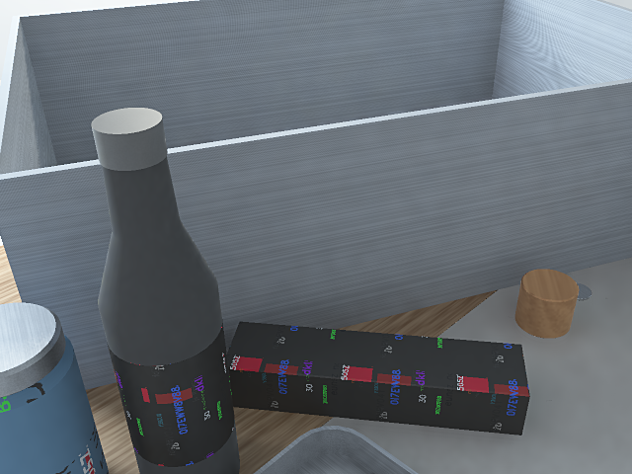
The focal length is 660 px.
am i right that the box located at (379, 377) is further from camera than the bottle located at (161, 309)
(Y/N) Y
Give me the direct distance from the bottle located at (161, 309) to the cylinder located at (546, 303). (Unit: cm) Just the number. 30.3
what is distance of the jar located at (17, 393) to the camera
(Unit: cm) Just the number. 32.0
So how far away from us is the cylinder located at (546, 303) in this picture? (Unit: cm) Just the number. 49.1
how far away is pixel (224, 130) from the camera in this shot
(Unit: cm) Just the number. 83.1
